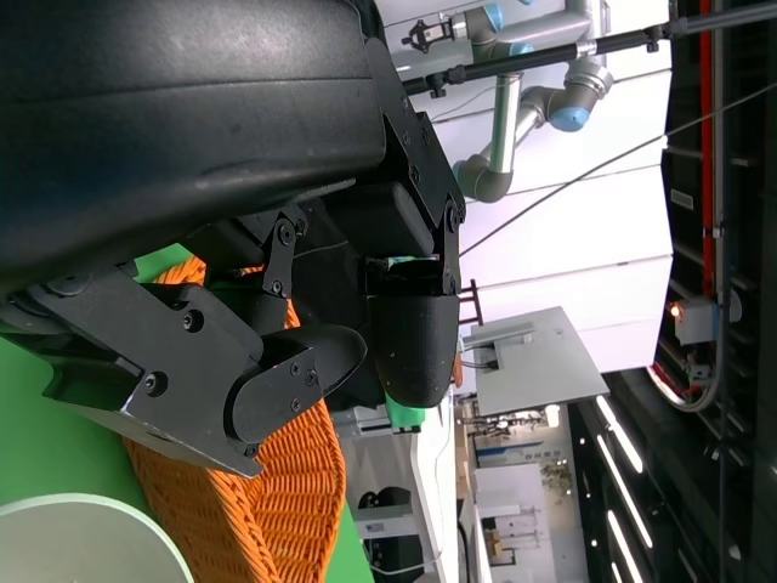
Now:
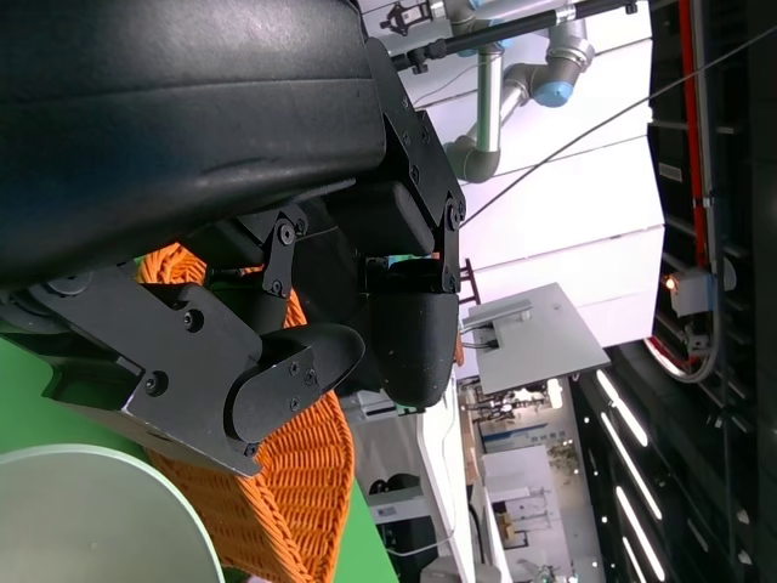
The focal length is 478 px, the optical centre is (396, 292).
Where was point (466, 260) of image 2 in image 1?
[471, 280]
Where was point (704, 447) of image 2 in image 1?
[700, 478]
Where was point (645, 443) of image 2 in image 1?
[640, 470]
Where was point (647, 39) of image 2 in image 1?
[667, 70]
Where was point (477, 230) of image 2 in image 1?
[486, 251]
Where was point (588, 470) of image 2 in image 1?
[580, 492]
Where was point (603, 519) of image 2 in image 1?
[593, 542]
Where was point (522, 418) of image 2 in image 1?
[518, 435]
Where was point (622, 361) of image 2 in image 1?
[622, 386]
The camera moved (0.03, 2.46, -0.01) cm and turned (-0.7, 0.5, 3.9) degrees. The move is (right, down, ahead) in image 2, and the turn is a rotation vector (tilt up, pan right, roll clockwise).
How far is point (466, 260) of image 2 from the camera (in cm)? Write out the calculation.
In image 1: (471, 280)
Lens distortion: small
Without the rotation = (471, 280) rotated by (0.7, -0.5, -3.9) degrees = (466, 269)
Disparity in y = 269 - 260 = 9 px, too small to triangulate
Depth ≈ 213.6 cm
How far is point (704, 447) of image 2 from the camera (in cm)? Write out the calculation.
In image 1: (700, 478)
Lens distortion: small
Without the rotation = (700, 478) rotated by (0.7, -0.5, -3.9) degrees = (704, 450)
Disparity in y = 450 - 447 = 3 px, too small to triangulate
Depth ≈ 473.8 cm
